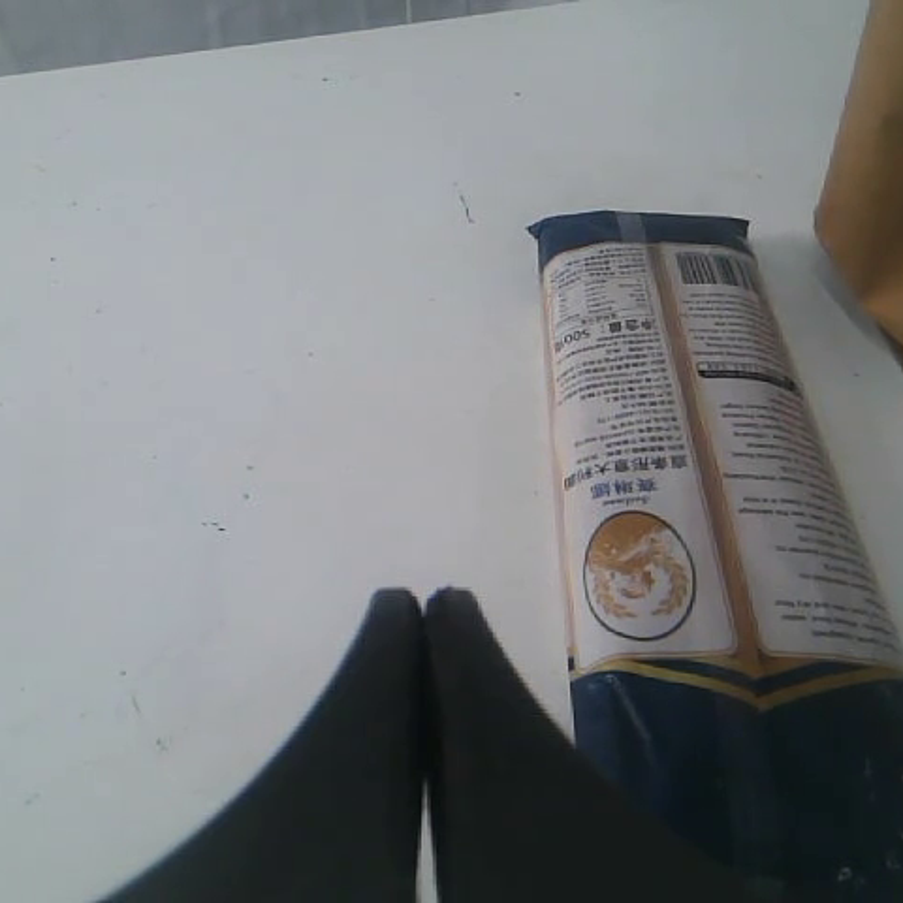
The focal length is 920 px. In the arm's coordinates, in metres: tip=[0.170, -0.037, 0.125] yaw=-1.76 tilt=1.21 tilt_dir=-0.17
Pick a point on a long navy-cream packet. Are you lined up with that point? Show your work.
Long navy-cream packet: pixel (693, 546)
Going straight down, the gripper lands: below the image
Error right in the image ≈ 0.076 m
Error up in the image ≈ 0.107 m
Image right, in the arm's axes = (cos(yaw), sin(yaw)) = (cos(-1.76), sin(-1.76)) = (-0.188, -0.982)
Image up, in the arm's axes = (-sin(yaw), cos(yaw)) = (0.982, -0.188)
Move = error right × image right + error up × image up = 0.076 × (-0.188, -0.982) + 0.107 × (0.982, -0.188) = (0.091, -0.095) m
New position = tip + move = (0.170, -0.037) + (0.091, -0.095) = (0.261, -0.132) m
Distance to move = √(0.091² + (-0.095)²) = 0.132 m
Lined up (within 0.02 m)? 0.132 ≥ 0.02, so no
